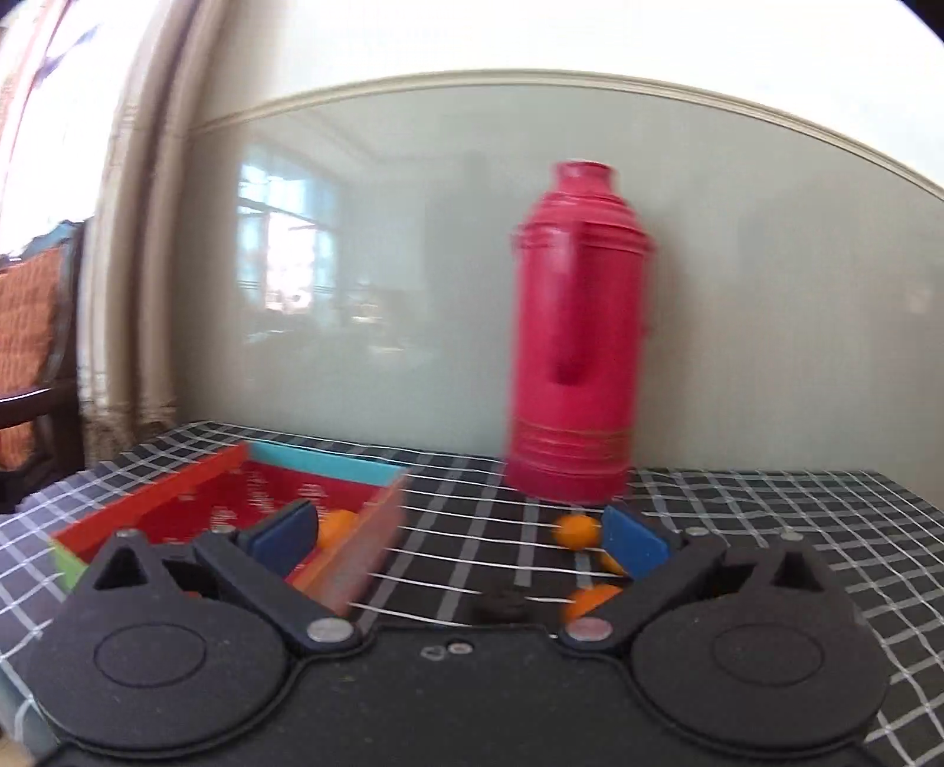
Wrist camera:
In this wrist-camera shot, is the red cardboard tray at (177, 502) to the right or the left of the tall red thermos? Left
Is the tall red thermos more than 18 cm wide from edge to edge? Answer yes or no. No
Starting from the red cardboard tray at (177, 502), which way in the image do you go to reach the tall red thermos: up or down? Up
